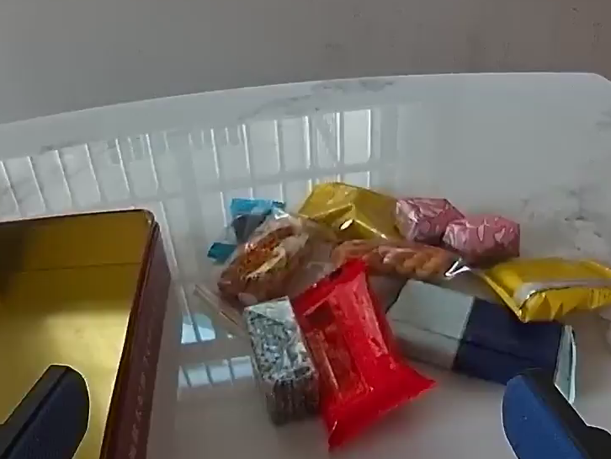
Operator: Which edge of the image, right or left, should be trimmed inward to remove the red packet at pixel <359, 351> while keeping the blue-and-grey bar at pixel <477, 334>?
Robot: left
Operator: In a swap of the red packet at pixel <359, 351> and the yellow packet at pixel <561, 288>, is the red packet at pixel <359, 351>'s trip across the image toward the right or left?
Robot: right
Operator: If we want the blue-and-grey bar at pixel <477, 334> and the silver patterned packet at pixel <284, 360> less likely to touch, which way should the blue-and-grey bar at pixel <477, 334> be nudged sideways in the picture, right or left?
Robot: right
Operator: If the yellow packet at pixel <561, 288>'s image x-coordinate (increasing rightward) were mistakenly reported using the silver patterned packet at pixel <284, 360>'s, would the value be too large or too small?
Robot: too small
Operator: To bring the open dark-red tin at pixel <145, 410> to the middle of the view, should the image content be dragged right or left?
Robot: right
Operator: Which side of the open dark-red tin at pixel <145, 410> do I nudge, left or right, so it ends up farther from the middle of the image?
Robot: right
